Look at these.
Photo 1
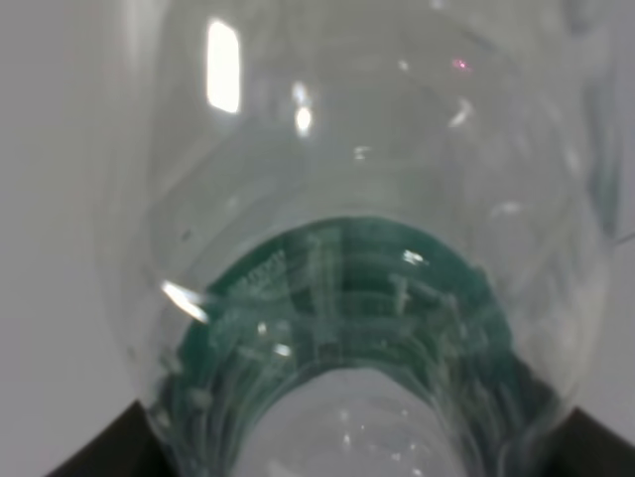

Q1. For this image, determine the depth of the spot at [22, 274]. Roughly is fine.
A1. 31 centimeters from the camera.

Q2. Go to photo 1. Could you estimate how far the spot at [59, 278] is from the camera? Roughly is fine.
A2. Close to 31 centimeters.

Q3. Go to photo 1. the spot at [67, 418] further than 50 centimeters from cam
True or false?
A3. false

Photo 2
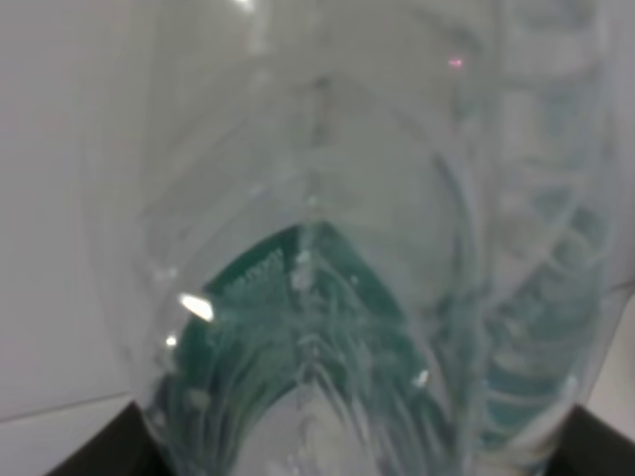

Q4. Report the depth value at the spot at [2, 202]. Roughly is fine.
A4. Approximately 22 centimeters.

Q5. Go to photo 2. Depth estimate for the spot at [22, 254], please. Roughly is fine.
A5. Roughly 22 centimeters.

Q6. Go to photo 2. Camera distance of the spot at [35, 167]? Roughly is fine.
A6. About 22 centimeters.

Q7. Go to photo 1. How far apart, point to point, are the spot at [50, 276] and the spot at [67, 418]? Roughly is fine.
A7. Somewhere around 7 centimeters.

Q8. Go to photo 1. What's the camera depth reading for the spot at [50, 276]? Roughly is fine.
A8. Looks like 31 centimeters.

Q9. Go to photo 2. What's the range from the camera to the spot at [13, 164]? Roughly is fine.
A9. Roughly 21 centimeters from the viewpoint.

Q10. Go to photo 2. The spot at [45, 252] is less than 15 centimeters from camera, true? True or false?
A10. false

